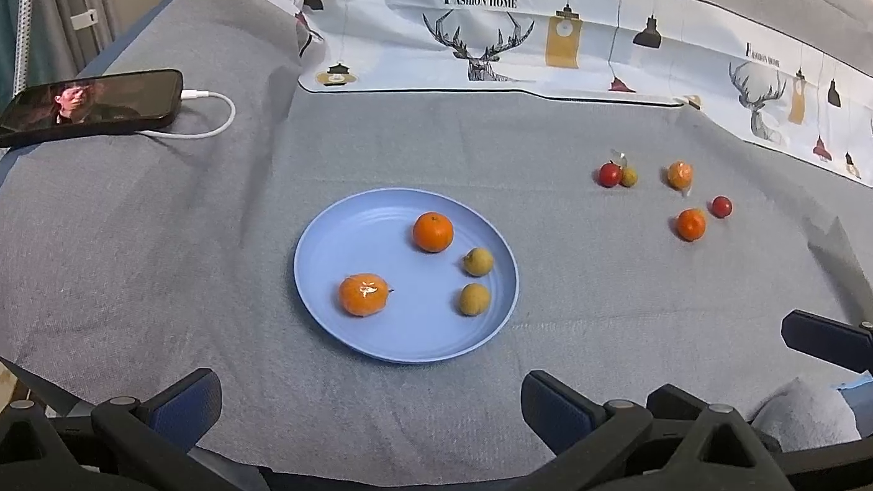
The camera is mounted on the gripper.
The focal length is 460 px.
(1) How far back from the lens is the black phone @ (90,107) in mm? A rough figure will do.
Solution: 297 mm
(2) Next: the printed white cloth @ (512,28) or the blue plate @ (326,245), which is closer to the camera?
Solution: the blue plate
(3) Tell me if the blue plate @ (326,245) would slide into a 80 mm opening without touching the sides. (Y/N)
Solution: N
